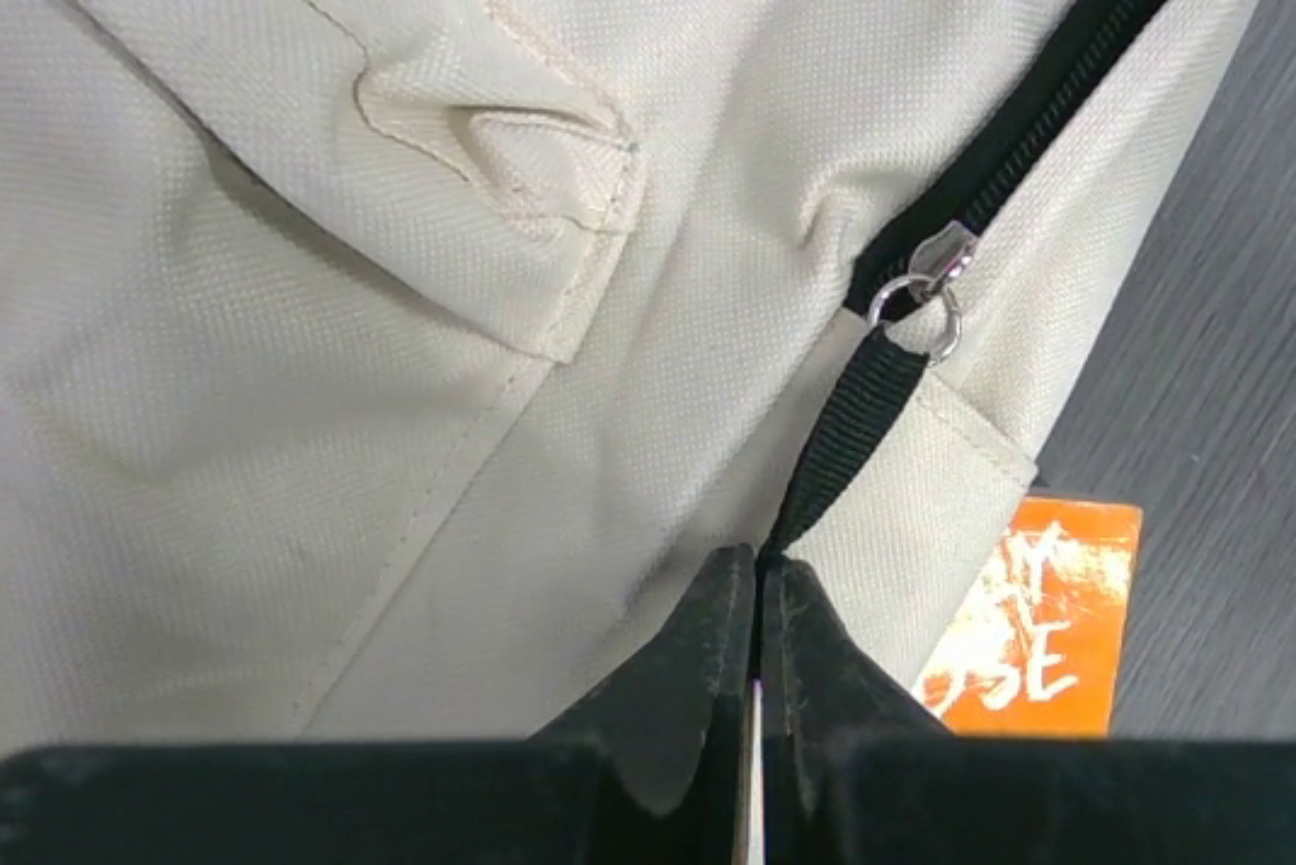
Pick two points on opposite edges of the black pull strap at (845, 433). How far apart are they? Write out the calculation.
Actual span ≈ 3.4 cm
Opposite edges: (770, 554), (900, 347)
Span in pixels = sqrt((900 - 770)^2 + (554 - 347)^2) = 244 px
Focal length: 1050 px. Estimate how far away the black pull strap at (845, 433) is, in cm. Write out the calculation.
Depth = focal length * actual span / span in pixels = 1050 * 3.4 / 244 = 14.6 cm
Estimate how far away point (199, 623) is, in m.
0.137
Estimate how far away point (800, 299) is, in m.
0.147
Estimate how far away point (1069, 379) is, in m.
0.164
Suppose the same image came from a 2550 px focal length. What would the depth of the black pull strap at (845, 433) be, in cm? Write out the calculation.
Depth = focal length * actual span / span in pixels = 2550 * 3.4 / 244 = 35.5 cm
